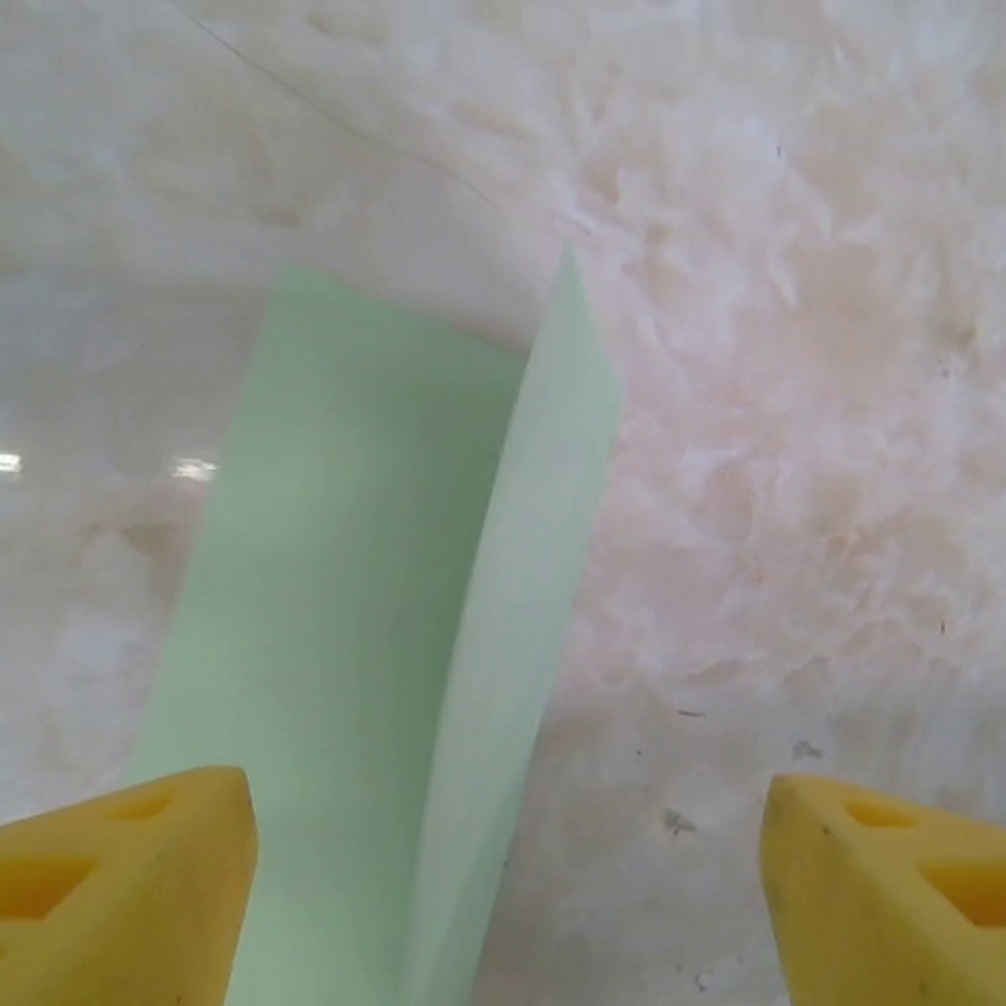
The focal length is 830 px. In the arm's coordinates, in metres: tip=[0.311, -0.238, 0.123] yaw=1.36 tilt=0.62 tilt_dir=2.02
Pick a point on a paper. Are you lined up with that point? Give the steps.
Paper: at (351, 587)
Spot straight below the gripper: (275, 619)
Offset right in the picture ≈ 0.018 m
Offset up in the picture ≈ 0.006 m
Picture right, in the arm's axes = (cos(yaw), sin(yaw)) = (cos(1.36), sin(1.36)) = (0.209, 0.978)
Picture up, in the arm's axes = (-sin(yaw), cos(yaw)) = (-0.978, 0.209)
Move = offset right × picture right + offset up × picture up = 0.018 × (0.209, 0.978) + 0.006 × (-0.978, 0.209) = (-0.002, 0.019) m
Target = tip + move = (0.311, -0.238) + (-0.002, 0.019) = (0.309, -0.219) m
Distance to move = √((-0.002)² + 0.019²) = 0.019 m
Lined up (within 0.02 m)? 0.019 < 0.02, so yes
